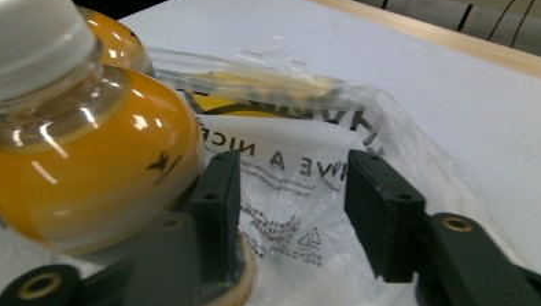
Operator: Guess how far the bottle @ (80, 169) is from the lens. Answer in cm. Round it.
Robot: 7
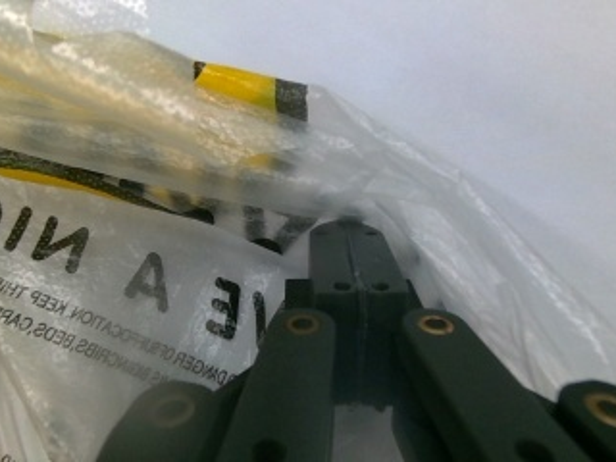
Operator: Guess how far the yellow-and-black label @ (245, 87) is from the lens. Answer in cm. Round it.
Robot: 12
